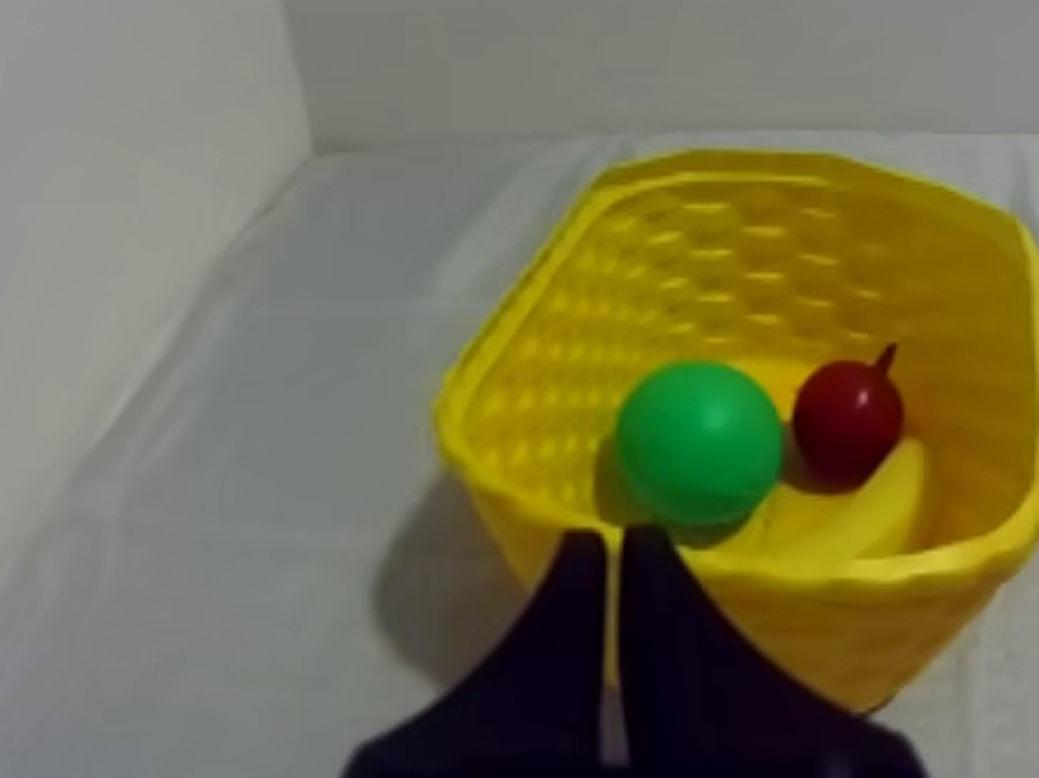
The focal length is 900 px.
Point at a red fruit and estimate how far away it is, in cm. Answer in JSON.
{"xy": [846, 416], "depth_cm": 34.8}
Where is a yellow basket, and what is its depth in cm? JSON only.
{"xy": [765, 262], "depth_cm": 40.5}
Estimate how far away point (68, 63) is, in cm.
42.0
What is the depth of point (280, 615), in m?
0.351
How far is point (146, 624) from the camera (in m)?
0.353
